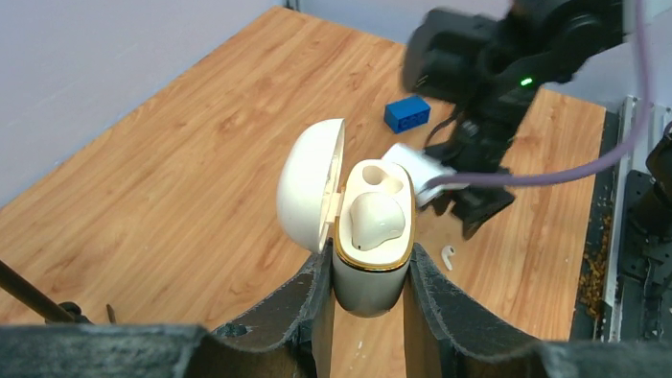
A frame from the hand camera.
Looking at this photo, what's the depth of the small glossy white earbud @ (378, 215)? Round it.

4 inches

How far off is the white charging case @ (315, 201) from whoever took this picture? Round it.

4 inches

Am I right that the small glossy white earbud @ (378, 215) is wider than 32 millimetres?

no

